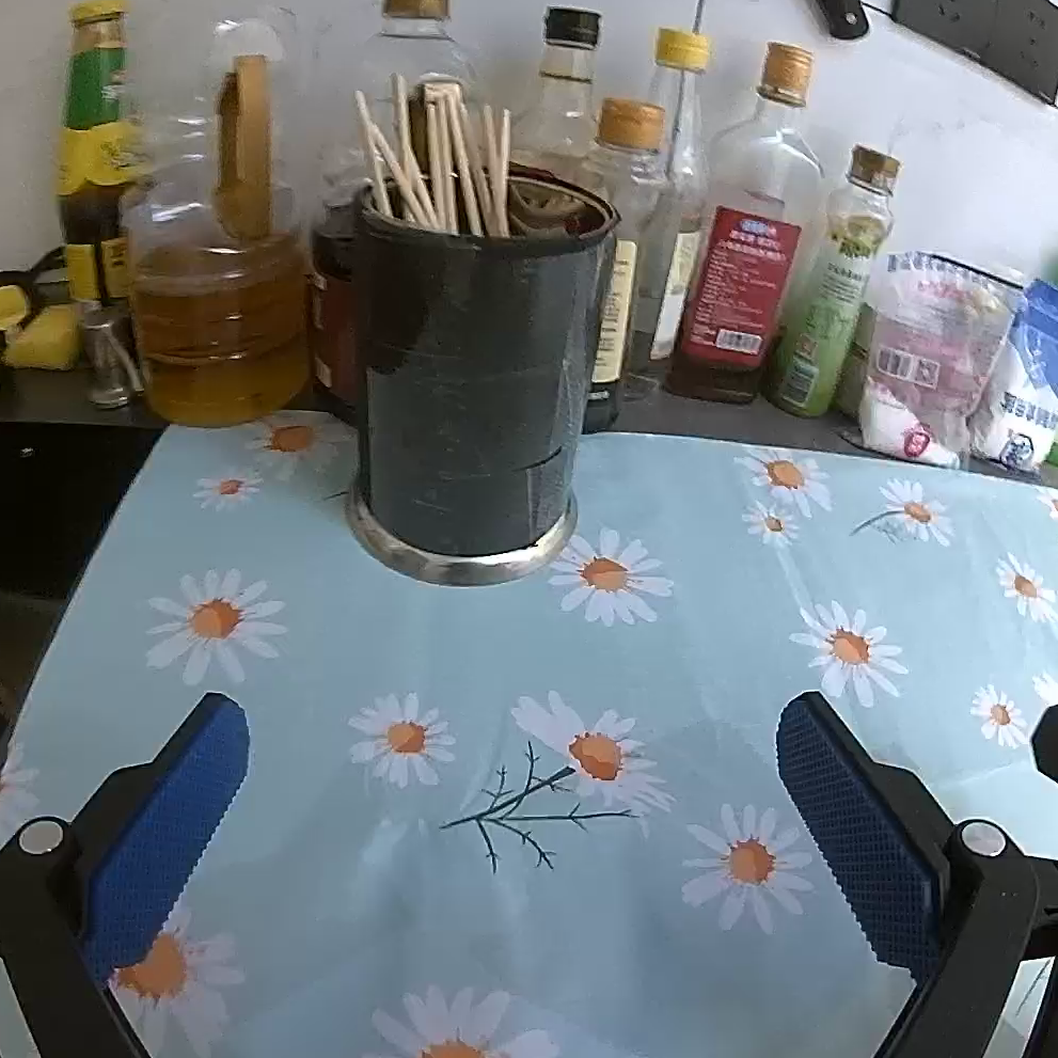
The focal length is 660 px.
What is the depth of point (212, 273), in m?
0.312
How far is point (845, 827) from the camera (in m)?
0.082
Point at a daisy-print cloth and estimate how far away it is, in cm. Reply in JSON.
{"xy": [514, 891], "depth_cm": 20.3}
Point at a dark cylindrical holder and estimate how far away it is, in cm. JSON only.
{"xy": [472, 332], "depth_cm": 22.8}
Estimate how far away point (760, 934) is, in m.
0.192
